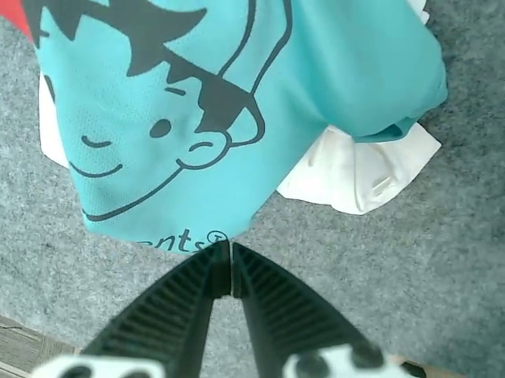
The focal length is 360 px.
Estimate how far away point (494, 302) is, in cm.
23.9
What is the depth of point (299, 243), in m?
0.25
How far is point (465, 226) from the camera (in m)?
0.23
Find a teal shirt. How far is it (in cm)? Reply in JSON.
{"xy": [192, 102], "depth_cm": 14.2}
